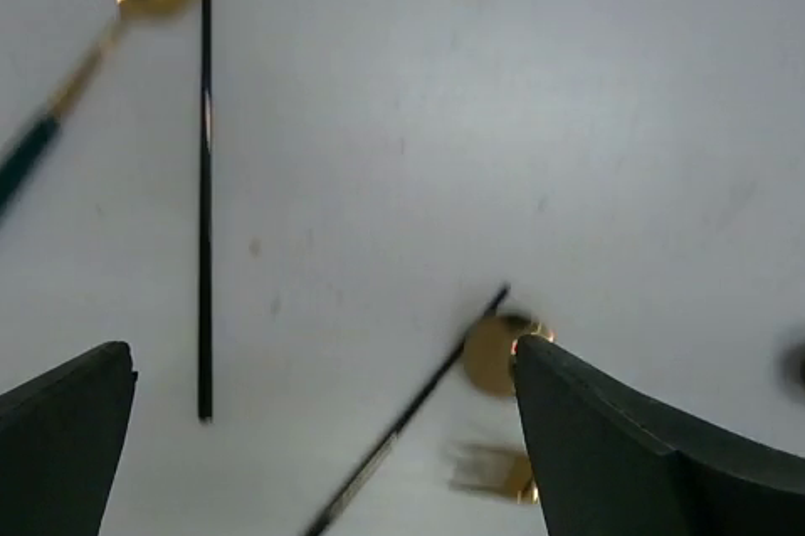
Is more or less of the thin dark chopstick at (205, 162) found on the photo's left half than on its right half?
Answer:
more
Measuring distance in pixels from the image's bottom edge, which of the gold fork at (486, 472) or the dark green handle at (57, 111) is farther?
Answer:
the dark green handle
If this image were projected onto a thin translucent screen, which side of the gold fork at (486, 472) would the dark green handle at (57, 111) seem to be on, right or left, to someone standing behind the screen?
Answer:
right
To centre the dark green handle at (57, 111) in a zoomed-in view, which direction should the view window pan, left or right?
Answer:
left
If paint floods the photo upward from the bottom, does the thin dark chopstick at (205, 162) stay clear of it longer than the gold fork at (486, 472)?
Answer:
yes
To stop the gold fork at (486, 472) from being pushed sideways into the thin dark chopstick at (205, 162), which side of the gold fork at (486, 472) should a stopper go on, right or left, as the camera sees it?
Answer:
left
